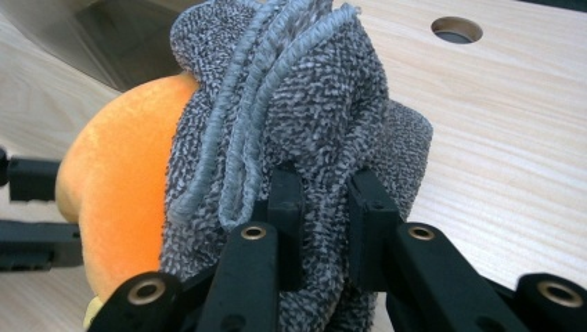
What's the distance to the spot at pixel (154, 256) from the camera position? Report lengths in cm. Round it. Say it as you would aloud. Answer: Ten centimetres.
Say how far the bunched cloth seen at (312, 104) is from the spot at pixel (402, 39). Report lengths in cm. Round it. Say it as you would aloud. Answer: Twenty-six centimetres.
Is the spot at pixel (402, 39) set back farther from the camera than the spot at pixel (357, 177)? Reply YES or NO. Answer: YES.
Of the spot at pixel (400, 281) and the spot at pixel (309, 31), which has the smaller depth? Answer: The spot at pixel (400, 281).
